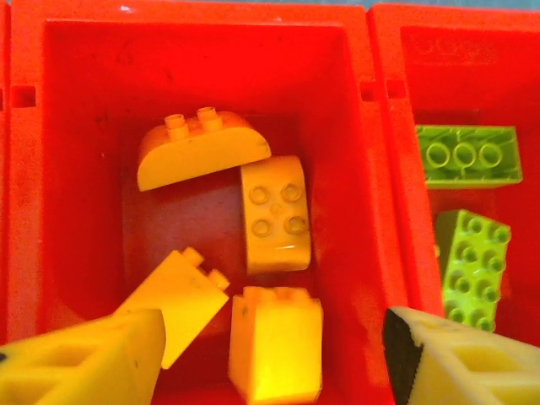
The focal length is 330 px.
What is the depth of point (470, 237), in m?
0.177
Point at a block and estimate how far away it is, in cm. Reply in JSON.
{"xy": [276, 331], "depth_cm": 14.1}
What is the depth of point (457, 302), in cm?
17.1
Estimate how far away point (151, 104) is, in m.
0.162
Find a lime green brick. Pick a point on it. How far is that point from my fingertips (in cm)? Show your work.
Where the fingertips would meet: pixel (270, 326), depth ≈ 9.4 cm
Lime green brick: pixel (461, 156), depth ≈ 18.3 cm
Ahead = object depth − fingertip depth = 18.3 − 9.4 = 8.9 cm
Right of the fingertips ≈ 10.7 cm
Down from the fingertips ≈ -6.1 cm
Straight-line distance = √(ahead² + right² + down²) = √(8.9² + 10.7² + (-6.1)²) = 15.2 cm
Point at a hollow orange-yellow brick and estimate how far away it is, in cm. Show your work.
Pixel: (182, 149)
Opposite edges: (139, 158), (252, 127)
Size in the image = √((252 − 139)² + (158 − 127)²) = 117 px
True size ≈ 5.3 cm
Depth = focal length × true size ÷ size in the image = 330 × 5.3 ÷ 117 = 14.9 cm
